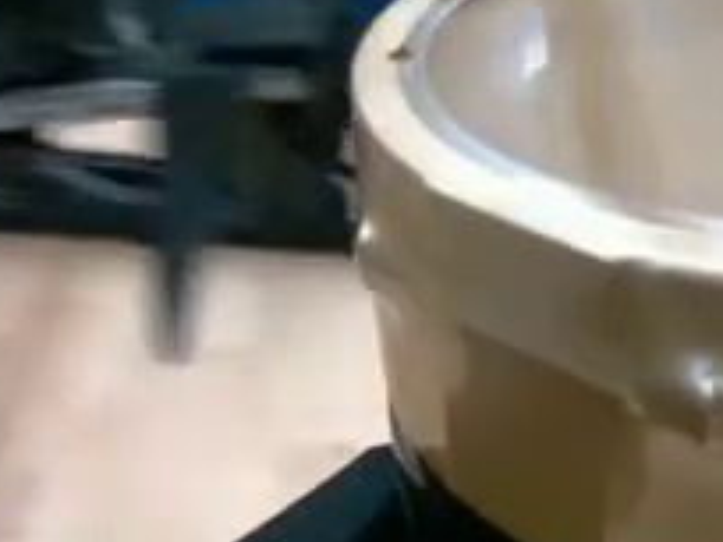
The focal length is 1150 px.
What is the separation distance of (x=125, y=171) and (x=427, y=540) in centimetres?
68.2

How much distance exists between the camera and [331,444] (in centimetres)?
56.7

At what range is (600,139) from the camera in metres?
0.09

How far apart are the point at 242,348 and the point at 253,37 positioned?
0.32 meters

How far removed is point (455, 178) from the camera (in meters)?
0.07

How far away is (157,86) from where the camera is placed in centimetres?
33.7

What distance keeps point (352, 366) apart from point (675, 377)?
1.857 ft

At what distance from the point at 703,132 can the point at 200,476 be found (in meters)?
0.48

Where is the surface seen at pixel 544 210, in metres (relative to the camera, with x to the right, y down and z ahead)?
(0.010, -0.003, 0.062)

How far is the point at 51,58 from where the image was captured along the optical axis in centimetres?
34.4

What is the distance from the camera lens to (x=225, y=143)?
34.2cm

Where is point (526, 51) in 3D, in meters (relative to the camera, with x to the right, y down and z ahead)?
(0.013, -0.017, 0.089)

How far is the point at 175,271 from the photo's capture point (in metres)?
0.34

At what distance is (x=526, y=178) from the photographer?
0.07m

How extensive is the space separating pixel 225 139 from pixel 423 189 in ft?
0.92

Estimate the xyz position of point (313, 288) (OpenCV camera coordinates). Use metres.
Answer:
(-0.023, 0.010, 0.684)

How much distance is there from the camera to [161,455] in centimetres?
56.0
